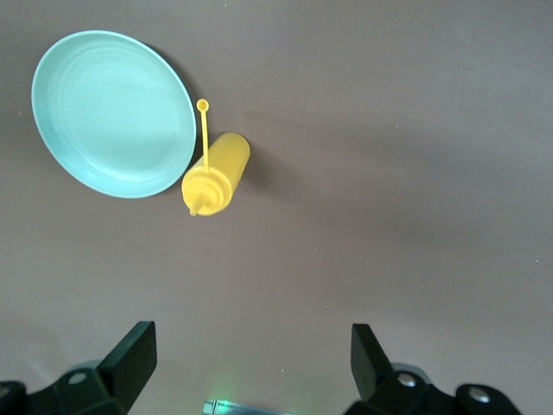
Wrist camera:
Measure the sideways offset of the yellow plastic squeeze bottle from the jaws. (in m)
left 0.049
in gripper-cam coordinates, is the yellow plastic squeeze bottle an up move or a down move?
up
